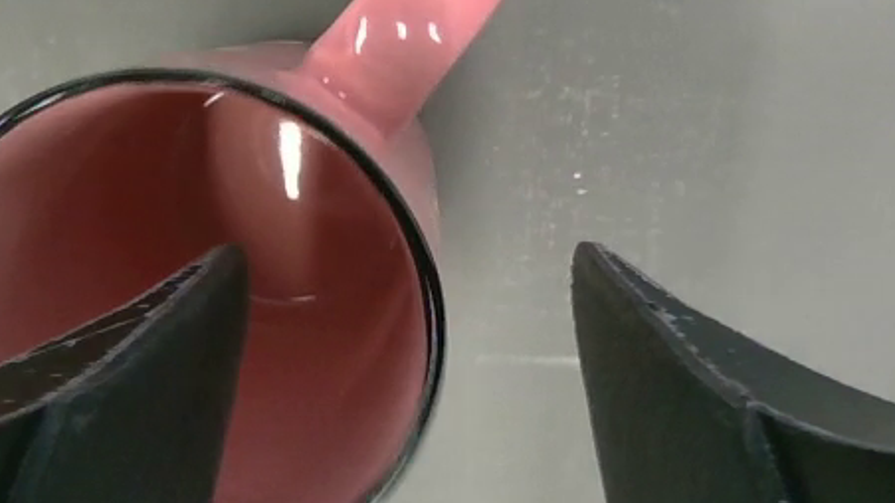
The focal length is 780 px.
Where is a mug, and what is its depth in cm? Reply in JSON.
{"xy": [286, 151], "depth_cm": 22.4}
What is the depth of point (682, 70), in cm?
23.2
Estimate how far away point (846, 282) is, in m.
0.244
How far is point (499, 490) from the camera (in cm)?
25.7
